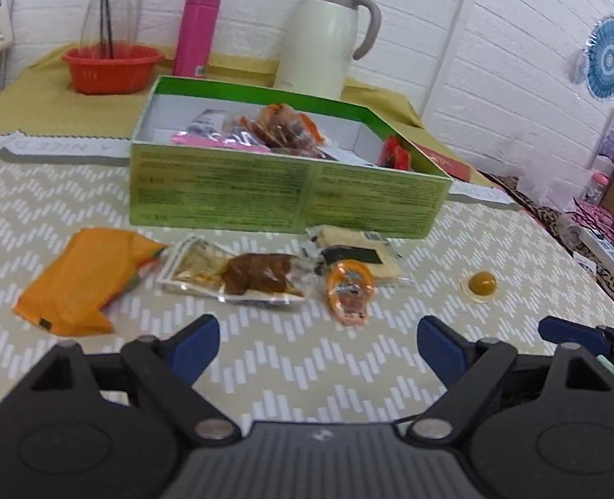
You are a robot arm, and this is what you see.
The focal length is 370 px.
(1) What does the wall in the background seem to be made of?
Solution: White-painted brick
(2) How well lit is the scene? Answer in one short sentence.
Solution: The scene is brightly and evenly lit.
(3) Give me the direct distance from point (68,54) to the chevron cloth at (15,208). Report lengths in millimeters. No need to be exact. Leave out the unit.
Solution: 392
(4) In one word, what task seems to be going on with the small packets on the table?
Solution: Sorting
